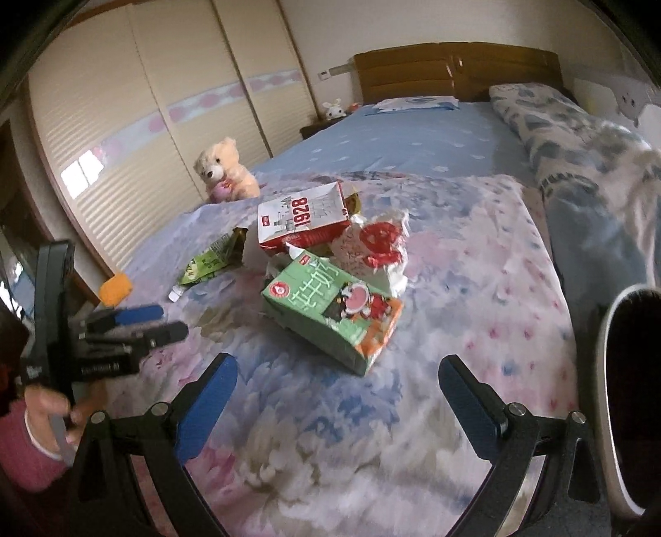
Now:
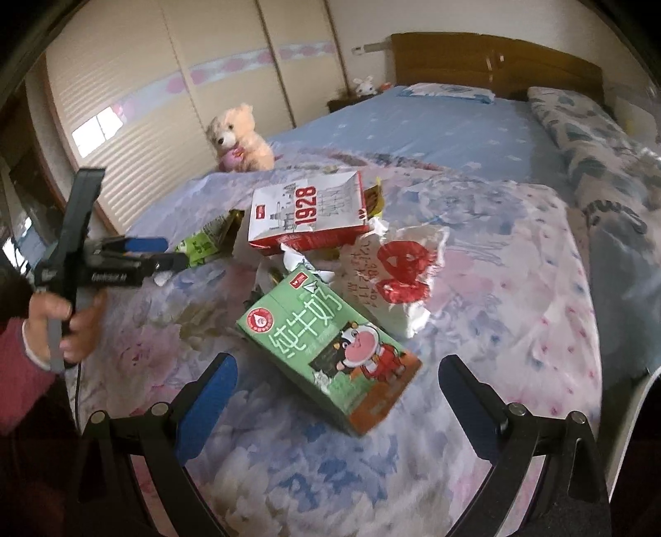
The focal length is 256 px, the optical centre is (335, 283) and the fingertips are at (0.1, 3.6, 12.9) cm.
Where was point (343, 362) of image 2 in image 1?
[345, 311]
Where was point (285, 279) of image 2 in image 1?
[294, 261]
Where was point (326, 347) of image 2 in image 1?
[331, 302]
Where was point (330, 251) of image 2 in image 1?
[323, 247]
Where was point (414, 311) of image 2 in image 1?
[394, 278]
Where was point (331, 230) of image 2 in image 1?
[323, 227]
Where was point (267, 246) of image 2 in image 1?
[274, 246]
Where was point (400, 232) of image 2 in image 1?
[374, 219]
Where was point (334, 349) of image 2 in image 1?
[337, 303]
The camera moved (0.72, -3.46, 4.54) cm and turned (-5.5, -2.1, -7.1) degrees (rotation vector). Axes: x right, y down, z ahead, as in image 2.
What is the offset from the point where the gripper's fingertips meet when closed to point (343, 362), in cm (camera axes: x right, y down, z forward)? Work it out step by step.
Same point in image 1: (345, 311)
Lens distortion: small
Without the rotation = (345, 311) rotated by (5.5, 2.1, 7.1) degrees = (352, 288)
Disparity in y = 288 - 362 = -74 px
Pixels from centre = 288 - 283 = 5 px
Depth = (focal length · move down - pixels from centre · move ahead) / disparity = (256 · (-3.46) - 5 · 4.54) / (-74) = (-885.76 - 22.7) / (-74) = -908.46 / (-74) = 12.3 cm
Right of the camera = (x - centre x) · depth / focal length = (343 - 335) · 12.3 / 256 = 0.4 cm
Down from the camera = (y - centre y) · depth / focal length = (362 - 283) · 12.3 / 256 = 3.8 cm
From the fingertips = (right, down, depth) - fingertips = (0.4, 3.8, 12.3) - (0.1, 3.6, 12.9) = (0.3, 0.2, -0.6) cm
Would closing now pinch that exact spot? yes
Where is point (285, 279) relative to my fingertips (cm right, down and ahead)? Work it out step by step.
Same point in image 1: (294, 261)
Lens distortion: small
Without the rotation = (294, 261) rotated by (5.5, 2.1, 7.1) degrees = (308, 232)
Disparity in y = 232 - 279 = -47 px
Pixels from centre = 232 - 283 = -51 px
Depth = (focal length · move down - pixels from centre · move ahead) / disparity = (256 · (-3.46) - (-51) · 4.54) / (-47) = (-885.76 - (-231.54)) / (-47) = -654.22 / (-47) = 13.9 cm
Right of the camera = (x - centre x) · depth / focal length = (285 - 335) · 13.9 / 256 = -2.7 cm
Down from the camera = (y - centre y) · depth / focal length = (279 - 283) · 13.9 / 256 = -0.2 cm
From the fingertips = (right, down, depth) - fingertips = (-2.7, -0.2, 13.9) - (0.1, 3.6, 12.9) = (-2.8, -3.8, 1.0) cm
Would closing now pinch that exact spot? no
